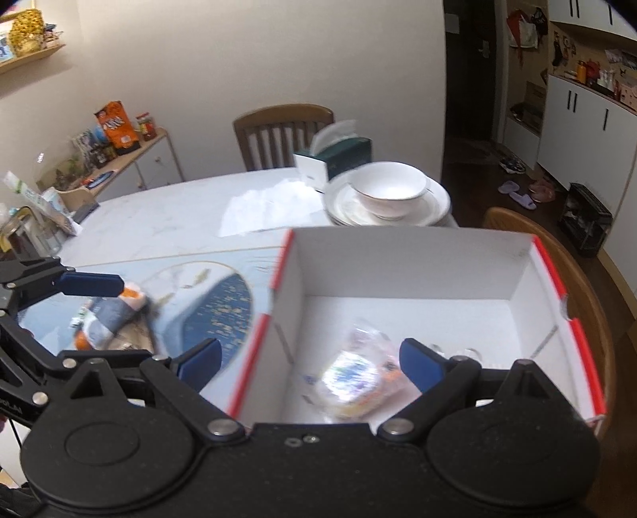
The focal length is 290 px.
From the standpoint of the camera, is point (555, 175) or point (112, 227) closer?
point (112, 227)

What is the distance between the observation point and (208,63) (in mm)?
963

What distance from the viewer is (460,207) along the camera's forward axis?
5.632 feet

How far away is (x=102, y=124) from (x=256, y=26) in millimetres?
779

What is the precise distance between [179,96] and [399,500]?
1.447 meters

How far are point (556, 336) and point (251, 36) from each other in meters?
1.299

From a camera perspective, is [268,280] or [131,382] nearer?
[131,382]

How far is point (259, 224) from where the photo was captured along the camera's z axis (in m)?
0.508

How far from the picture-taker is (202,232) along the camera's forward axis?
521 millimetres

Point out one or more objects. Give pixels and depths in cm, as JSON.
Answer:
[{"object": "grey-and-orange snack wrapper", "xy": [105, 319], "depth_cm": 31.7}]

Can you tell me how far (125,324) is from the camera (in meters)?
0.335

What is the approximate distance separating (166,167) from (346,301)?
1.217 m

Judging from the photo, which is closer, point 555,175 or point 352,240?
point 352,240

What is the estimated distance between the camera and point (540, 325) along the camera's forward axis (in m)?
0.234

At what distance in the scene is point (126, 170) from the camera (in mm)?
918

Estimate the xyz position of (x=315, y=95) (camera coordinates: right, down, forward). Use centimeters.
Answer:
(1.7, -72.9, 106.8)

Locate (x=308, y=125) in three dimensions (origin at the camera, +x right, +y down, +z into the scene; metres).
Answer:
(-0.014, -0.610, 1.125)

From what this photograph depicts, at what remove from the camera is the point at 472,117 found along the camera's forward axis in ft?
7.531
